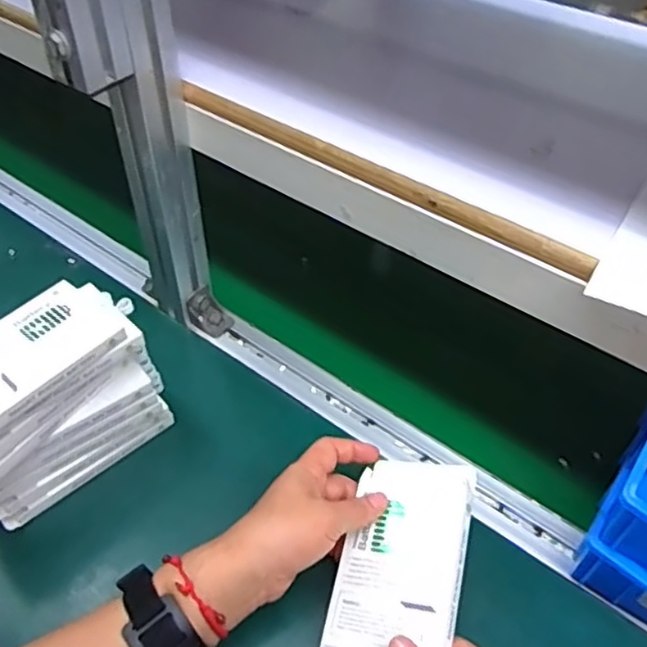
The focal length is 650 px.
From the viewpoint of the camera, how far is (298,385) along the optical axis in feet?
1.936

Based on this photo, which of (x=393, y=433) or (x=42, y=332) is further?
(x=393, y=433)

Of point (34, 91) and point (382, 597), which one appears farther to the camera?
point (34, 91)

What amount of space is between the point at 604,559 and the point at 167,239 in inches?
15.84

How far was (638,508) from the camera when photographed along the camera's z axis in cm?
38.0

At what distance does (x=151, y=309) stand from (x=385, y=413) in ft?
0.834

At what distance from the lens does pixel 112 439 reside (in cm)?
50.0

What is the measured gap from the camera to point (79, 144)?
1.064 meters

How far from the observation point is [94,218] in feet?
3.752

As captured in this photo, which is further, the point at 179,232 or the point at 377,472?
the point at 179,232

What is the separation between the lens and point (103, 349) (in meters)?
0.448

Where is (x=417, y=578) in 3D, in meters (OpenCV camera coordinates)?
(0.059, 0.162, 0.415)

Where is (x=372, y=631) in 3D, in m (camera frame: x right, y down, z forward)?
(0.030, 0.192, 0.404)

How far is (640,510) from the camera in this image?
0.379m

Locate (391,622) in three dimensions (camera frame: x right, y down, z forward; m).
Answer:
(0.042, 0.186, 0.404)

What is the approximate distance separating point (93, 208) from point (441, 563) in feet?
3.071

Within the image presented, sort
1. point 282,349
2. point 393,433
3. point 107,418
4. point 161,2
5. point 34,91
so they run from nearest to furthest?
1. point 161,2
2. point 107,418
3. point 393,433
4. point 282,349
5. point 34,91

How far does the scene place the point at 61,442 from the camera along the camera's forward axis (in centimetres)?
46.9

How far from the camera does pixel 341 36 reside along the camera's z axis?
696mm

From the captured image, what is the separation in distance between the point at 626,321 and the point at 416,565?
0.195 meters

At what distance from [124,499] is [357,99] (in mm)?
494

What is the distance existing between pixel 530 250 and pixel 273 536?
22.6 centimetres

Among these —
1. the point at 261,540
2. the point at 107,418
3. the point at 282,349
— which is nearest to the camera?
the point at 261,540
